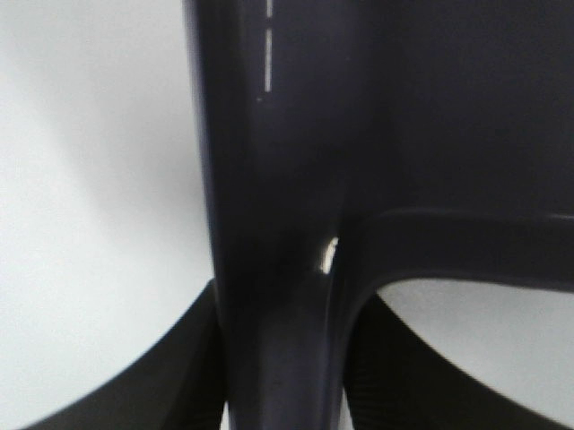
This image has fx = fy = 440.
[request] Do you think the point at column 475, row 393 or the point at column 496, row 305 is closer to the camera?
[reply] Between the point at column 496, row 305 and the point at column 475, row 393, the nearer to the camera turns out to be the point at column 475, row 393.
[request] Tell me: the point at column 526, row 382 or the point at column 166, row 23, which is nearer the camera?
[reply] Checking the point at column 526, row 382 against the point at column 166, row 23, the one with less depth is the point at column 166, row 23.
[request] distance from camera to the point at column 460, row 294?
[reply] The point at column 460, row 294 appears at a camera distance of 12.5 centimetres.
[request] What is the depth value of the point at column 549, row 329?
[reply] From where the picture was taken, the point at column 549, row 329 is about 12.5 centimetres away.
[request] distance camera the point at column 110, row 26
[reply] The point at column 110, row 26 lies at roughly 10.8 centimetres from the camera.
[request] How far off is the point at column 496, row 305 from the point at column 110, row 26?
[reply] Going straight from the point at column 110, row 26 to the point at column 496, row 305 covers 12.5 centimetres.
